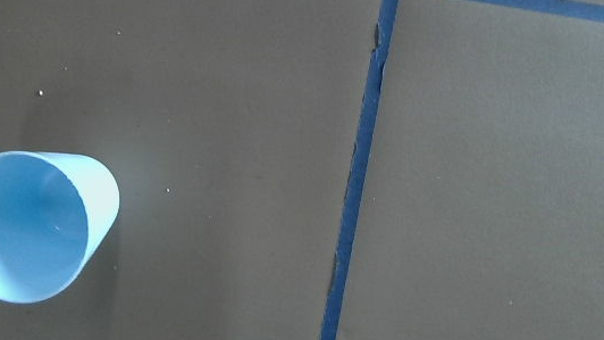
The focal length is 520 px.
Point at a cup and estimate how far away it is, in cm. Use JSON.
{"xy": [30, 215], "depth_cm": 33.8}
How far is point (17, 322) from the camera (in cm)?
35.7
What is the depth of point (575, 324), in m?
0.33
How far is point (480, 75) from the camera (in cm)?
33.3
